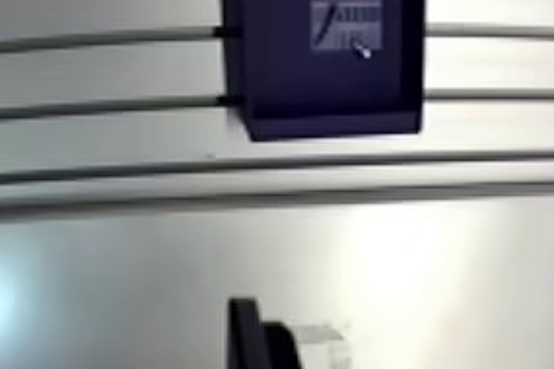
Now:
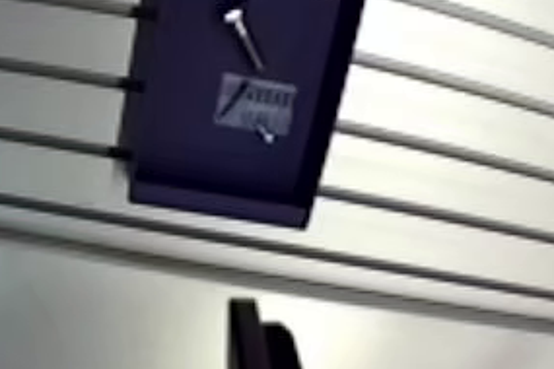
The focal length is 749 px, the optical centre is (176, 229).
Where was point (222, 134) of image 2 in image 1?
[323, 60]
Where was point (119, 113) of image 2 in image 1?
[221, 62]
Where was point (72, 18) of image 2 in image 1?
out of view
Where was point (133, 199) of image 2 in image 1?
[254, 139]
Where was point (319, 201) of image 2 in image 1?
[427, 104]
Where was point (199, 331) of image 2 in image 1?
[341, 256]
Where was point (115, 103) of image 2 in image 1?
[215, 53]
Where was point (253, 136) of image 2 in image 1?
[352, 55]
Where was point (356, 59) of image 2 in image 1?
out of view
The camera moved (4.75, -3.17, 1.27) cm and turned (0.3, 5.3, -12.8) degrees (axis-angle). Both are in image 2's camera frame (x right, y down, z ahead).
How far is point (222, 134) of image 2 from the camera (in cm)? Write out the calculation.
Same point in image 1: (323, 60)
Lens distortion: too large to triangulate
Estimated depth ≈ 50.3 cm
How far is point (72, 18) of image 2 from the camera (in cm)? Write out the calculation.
Same point in image 1: out of view, so can't triangulate
Estimated depth ≈ 47.4 cm
